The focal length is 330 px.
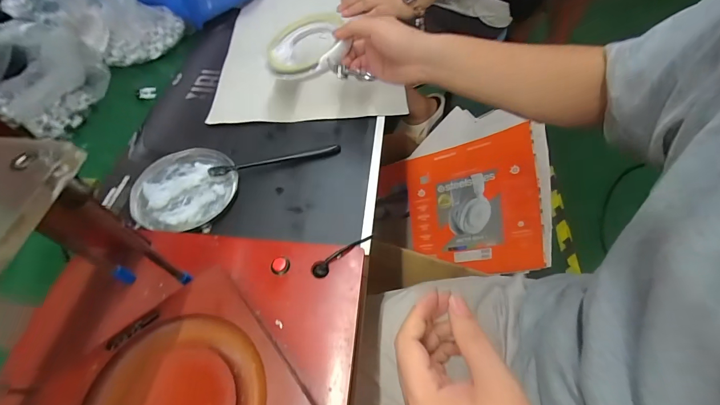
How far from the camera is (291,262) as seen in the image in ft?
1.07

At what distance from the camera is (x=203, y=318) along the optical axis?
0.900 ft

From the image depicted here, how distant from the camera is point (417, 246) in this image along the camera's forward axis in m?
1.01

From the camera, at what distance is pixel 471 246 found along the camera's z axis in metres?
0.89

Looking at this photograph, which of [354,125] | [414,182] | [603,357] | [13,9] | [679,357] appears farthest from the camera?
[414,182]

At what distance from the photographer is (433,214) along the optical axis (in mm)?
1011

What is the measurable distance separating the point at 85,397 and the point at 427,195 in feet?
2.93

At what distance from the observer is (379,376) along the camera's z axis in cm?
42.8

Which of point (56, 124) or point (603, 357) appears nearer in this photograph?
point (603, 357)

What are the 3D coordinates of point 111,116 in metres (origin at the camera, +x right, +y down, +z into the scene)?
(-0.448, -0.156, 0.600)

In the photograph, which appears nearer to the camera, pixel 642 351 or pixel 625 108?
pixel 642 351

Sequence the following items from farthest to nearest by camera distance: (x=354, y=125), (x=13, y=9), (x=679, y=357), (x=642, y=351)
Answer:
(x=13, y=9)
(x=354, y=125)
(x=642, y=351)
(x=679, y=357)

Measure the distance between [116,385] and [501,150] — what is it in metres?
0.88

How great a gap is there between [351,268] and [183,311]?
0.486ft

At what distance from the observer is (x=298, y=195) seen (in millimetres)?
426

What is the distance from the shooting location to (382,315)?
45.7 cm

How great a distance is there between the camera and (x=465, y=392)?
22.5 cm

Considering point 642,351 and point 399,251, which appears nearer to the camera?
point 642,351

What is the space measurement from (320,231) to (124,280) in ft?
0.64

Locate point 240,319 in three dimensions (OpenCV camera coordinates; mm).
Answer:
(-98, 96, 273)

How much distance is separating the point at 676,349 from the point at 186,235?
429 mm

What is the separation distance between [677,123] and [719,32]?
0.07 metres

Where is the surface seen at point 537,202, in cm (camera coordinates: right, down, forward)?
(42.3, -0.1, 79.2)
